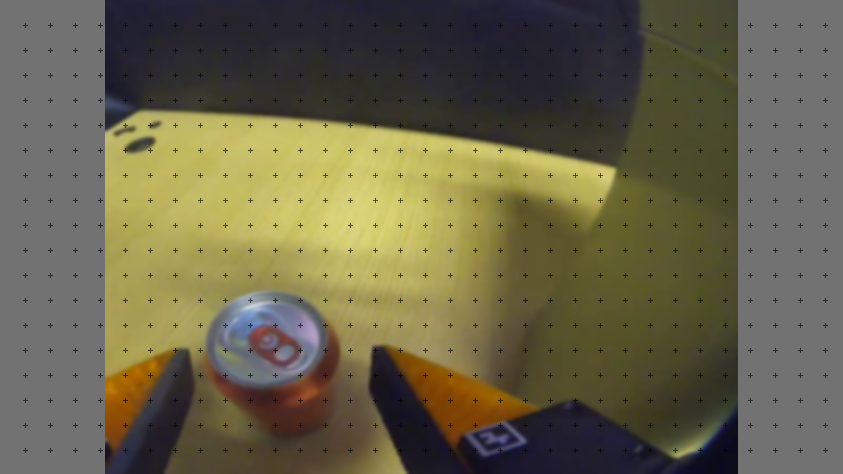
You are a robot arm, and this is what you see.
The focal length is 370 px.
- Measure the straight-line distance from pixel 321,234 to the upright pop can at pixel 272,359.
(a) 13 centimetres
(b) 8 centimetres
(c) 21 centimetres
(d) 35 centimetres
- c
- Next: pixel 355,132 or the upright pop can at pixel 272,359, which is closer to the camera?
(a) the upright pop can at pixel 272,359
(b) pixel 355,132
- a
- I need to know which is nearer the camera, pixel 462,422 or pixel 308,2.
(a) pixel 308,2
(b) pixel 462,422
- b
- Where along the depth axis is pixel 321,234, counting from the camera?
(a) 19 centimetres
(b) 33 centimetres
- b
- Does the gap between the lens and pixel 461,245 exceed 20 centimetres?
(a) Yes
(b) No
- a
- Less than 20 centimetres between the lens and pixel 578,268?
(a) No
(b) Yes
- a
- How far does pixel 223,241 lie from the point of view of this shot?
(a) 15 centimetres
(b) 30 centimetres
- b
